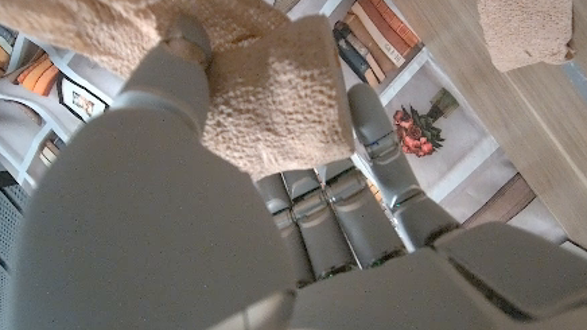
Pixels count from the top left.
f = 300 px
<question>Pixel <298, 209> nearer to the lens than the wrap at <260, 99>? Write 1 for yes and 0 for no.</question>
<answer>0</answer>
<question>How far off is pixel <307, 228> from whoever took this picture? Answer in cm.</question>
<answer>13.2 centimeters</answer>
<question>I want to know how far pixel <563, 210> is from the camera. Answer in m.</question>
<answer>0.458 meters</answer>
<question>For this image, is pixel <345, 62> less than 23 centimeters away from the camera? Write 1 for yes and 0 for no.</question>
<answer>0</answer>
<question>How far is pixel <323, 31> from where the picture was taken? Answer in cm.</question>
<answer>11.3 centimeters</answer>
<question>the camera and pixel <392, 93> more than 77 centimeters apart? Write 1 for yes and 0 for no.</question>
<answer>0</answer>
